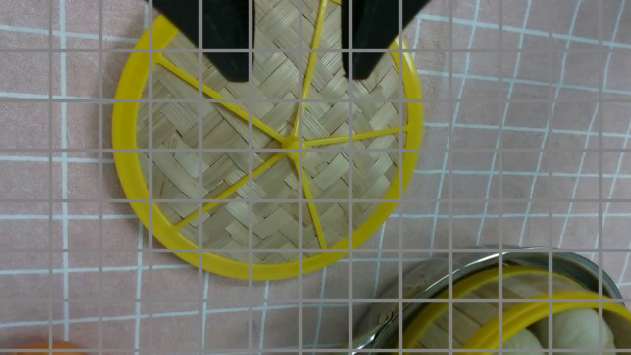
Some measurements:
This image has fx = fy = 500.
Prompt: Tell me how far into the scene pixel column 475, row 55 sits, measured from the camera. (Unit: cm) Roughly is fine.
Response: 40cm

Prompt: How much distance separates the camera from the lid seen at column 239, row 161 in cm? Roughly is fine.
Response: 34cm

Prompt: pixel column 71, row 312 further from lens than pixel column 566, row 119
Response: no

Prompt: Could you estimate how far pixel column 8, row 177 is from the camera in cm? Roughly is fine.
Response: 32cm

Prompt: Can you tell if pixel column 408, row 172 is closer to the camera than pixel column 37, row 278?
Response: no

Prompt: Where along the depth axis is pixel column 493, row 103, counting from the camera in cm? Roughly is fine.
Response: 42cm

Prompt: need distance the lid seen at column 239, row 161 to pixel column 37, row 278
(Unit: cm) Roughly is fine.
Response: 16cm

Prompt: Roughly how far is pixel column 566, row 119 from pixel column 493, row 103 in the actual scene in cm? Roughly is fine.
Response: 8cm

